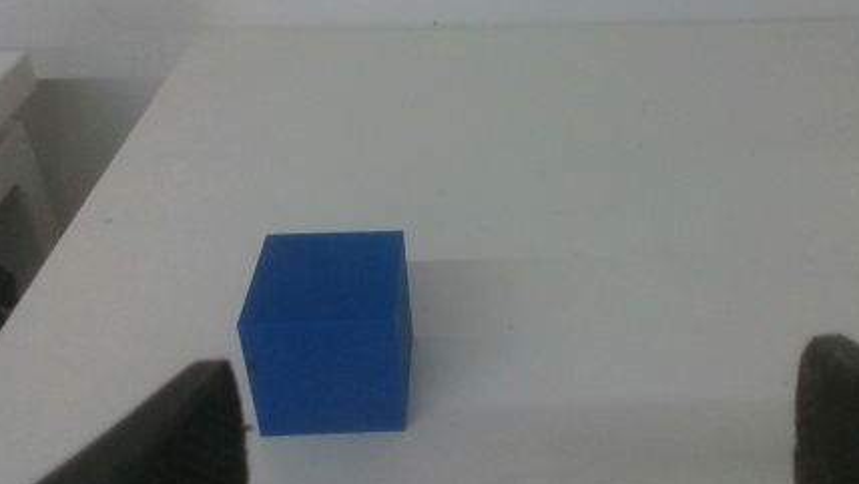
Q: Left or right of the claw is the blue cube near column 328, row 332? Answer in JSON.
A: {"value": "left"}
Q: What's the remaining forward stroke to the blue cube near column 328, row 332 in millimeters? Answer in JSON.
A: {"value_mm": 159}
